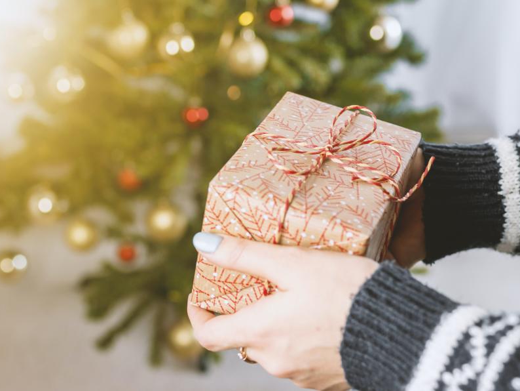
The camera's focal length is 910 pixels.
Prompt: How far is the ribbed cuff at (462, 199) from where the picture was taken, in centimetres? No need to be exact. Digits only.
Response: 79

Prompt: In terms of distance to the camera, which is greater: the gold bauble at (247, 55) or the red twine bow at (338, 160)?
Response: gold bauble

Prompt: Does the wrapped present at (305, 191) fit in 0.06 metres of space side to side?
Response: no

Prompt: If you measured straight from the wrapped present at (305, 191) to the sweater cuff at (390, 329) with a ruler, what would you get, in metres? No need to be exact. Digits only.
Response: 0.12

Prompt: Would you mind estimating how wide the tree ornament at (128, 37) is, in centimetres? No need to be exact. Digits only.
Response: 5

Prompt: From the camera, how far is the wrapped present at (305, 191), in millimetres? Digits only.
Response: 674

